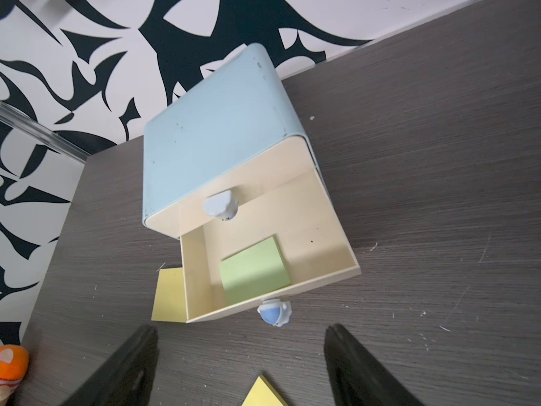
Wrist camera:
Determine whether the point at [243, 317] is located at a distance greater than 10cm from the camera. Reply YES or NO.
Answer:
YES.
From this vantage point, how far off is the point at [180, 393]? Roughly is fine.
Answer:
30cm.
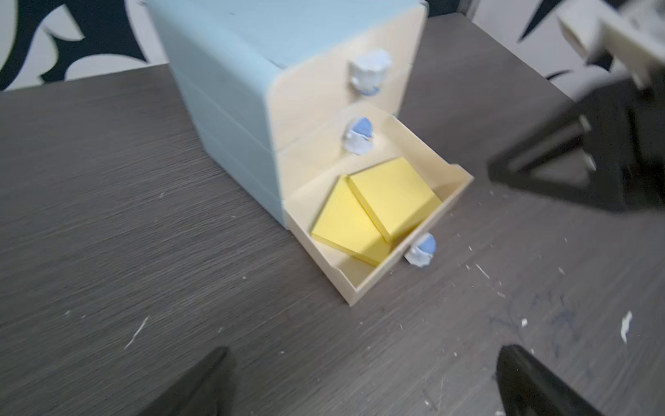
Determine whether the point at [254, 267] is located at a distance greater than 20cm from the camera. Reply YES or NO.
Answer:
YES.
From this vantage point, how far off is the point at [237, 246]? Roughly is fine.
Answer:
28cm.
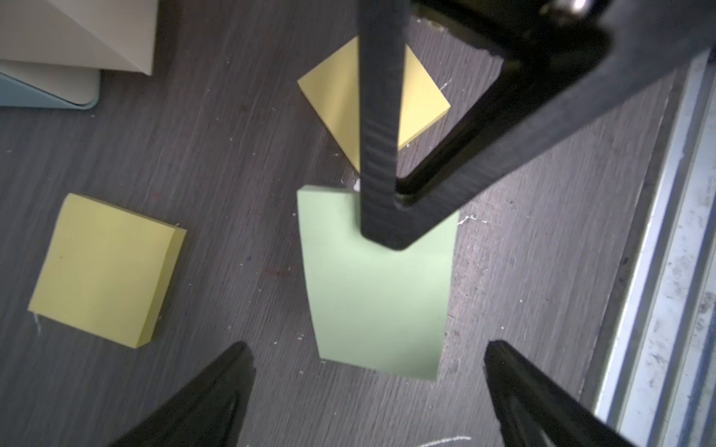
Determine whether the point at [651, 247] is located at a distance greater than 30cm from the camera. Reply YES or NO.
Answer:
NO.
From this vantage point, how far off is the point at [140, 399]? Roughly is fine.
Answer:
17cm.
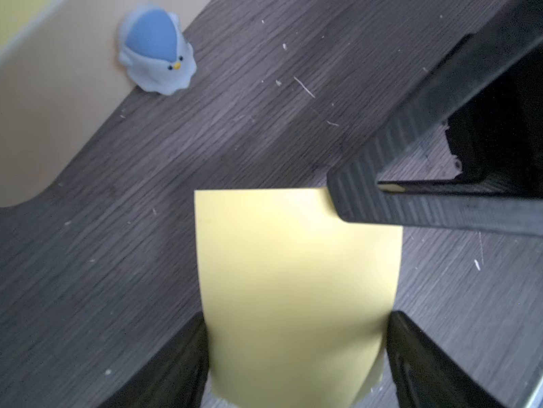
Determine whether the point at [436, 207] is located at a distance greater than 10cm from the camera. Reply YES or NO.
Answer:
NO.
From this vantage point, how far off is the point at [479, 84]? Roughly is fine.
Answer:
5cm.
